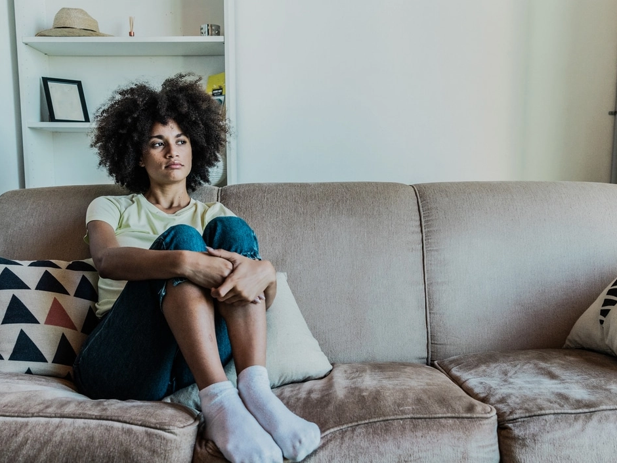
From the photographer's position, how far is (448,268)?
5.26 ft

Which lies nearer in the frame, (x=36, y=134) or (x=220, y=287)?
(x=220, y=287)

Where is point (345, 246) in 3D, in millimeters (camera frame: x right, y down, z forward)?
(100, 41, 1578)

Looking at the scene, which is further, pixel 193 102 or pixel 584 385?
pixel 193 102

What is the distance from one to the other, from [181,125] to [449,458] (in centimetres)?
111

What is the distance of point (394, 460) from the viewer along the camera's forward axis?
1010 mm

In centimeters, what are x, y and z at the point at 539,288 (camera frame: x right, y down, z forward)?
(63, 16, 161)

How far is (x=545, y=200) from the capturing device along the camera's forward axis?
1.68 m

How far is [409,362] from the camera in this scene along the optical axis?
1.55m

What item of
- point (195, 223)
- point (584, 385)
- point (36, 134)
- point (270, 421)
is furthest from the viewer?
point (36, 134)

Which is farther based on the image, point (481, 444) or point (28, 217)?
point (28, 217)

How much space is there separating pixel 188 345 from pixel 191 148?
0.81 meters

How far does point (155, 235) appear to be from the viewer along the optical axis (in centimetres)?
148

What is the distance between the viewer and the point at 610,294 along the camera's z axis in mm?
1460

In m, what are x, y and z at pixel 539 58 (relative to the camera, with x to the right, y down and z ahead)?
(0.99, -0.74, 2.52)

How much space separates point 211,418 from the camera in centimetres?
101

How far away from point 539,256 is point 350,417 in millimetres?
841

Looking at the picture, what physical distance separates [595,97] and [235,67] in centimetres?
157

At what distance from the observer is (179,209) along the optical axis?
1.57m

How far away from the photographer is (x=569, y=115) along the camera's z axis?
8.39 feet

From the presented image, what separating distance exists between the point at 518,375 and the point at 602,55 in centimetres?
183

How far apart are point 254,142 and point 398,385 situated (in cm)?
150

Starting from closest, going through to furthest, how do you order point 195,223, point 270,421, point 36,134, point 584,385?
point 270,421 → point 584,385 → point 195,223 → point 36,134
